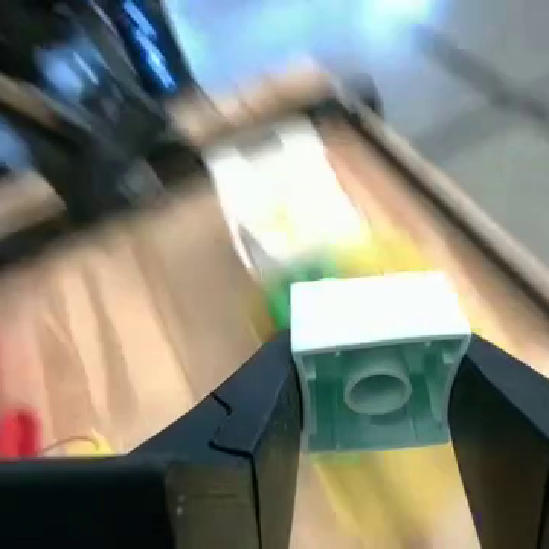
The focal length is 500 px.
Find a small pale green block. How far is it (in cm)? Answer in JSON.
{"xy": [382, 330], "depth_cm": 8.8}
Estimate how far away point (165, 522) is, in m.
0.036
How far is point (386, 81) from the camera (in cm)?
224.5
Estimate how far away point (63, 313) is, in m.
0.598
